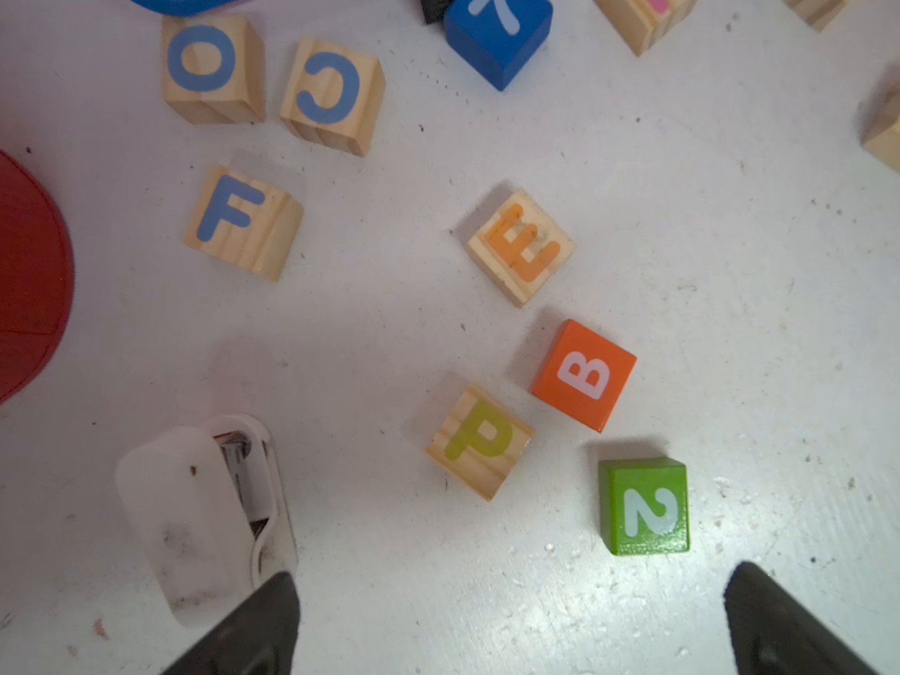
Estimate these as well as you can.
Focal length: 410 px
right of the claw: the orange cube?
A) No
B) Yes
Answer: B)
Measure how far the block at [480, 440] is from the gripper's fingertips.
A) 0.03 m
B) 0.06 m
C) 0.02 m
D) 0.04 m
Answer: B)
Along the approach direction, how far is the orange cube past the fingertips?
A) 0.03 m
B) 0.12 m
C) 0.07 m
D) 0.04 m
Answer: C)
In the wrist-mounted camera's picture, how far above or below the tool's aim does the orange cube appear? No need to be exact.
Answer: Up 0.02 m.
